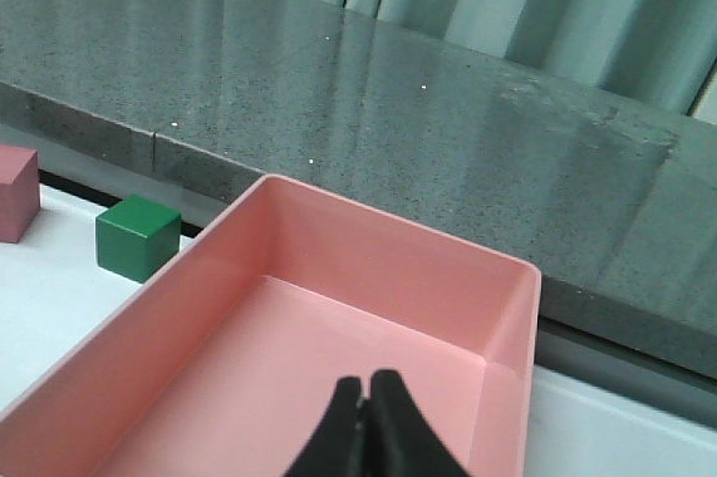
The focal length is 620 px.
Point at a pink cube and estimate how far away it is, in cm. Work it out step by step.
Location: (4, 203)
Edge pixels: (3, 144), (3, 240)
Size in the image = 240 - 144 = 96 px
Real size: about 8.3 cm
Depth = focal length * real size / size in the image = 620 * 8.3 / 96 = 53.6 cm
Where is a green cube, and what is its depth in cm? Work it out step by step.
Location: (137, 234)
Edge pixels: (121, 273), (150, 201)
Size in the image = sqrt((150 - 121)^2 + (273 - 201)^2) = 78 px
Real size: about 6.6 cm
Depth = focal length * real size / size in the image = 620 * 6.6 / 78 = 52.5 cm
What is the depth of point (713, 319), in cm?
50.6
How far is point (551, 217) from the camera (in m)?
0.593
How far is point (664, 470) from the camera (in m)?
0.489
